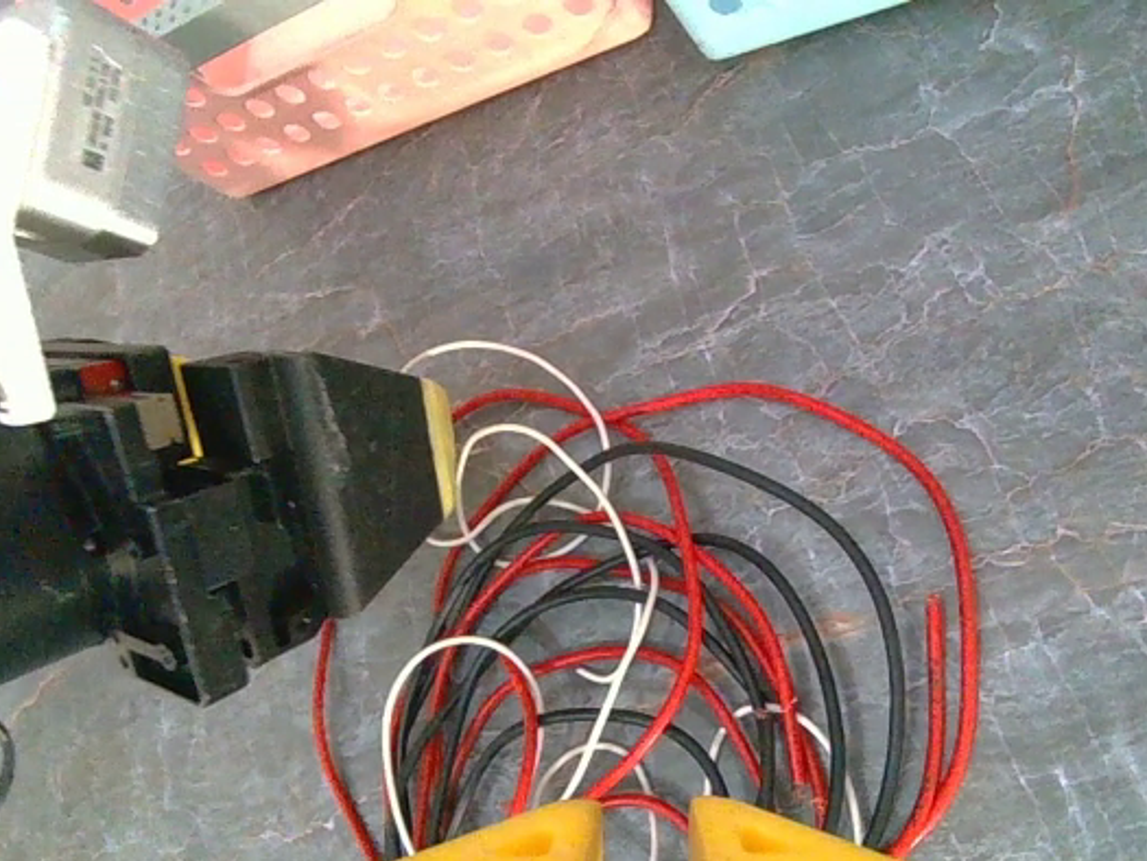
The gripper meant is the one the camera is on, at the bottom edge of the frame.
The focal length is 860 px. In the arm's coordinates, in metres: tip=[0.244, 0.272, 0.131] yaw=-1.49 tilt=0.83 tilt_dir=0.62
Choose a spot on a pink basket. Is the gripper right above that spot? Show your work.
Pink basket: pixel (346, 75)
Spot straight below the gripper: (891, 777)
Offset right in the image: about -0.148 m
Offset up in the image: about 0.212 m
Image right, in the arm's axes = (cos(yaw), sin(yaw)) = (cos(-1.49), sin(-1.49)) = (0.081, -0.997)
Image up, in the arm's axes = (-sin(yaw), cos(yaw)) = (0.997, 0.081)
Move = offset right * image right + offset up * image up = -0.148 * (0.081, -0.997) + 0.212 * (0.997, 0.081) = (0.199, 0.165) m
Target = tip + move = (0.244, 0.272) + (0.199, 0.165) = (0.443, 0.437) m
Distance to move = sqrt(0.199^2 + 0.165^2) = 0.259 m
Lined up (within 0.02 m)? 0.259 >= 0.02, so no
